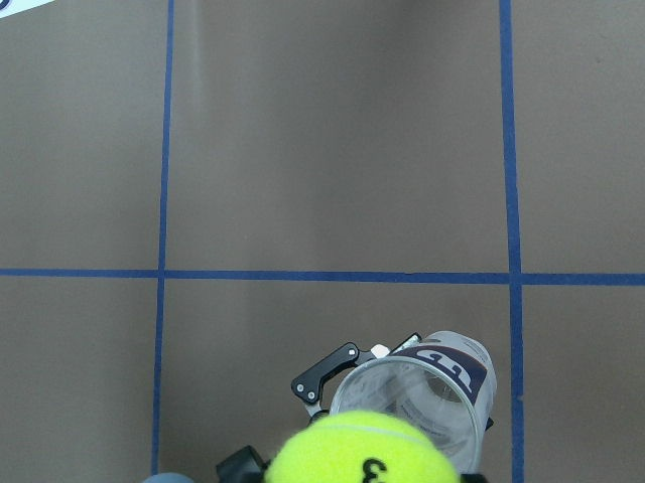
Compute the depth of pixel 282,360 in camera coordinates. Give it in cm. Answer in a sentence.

I'd say 48.6 centimetres.

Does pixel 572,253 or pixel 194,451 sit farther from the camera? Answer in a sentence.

Pixel 194,451 sits farther back.

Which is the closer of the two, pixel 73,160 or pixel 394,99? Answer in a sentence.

Pixel 394,99 is closest.

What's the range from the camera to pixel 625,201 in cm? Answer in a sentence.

I'd say 37.9 centimetres.

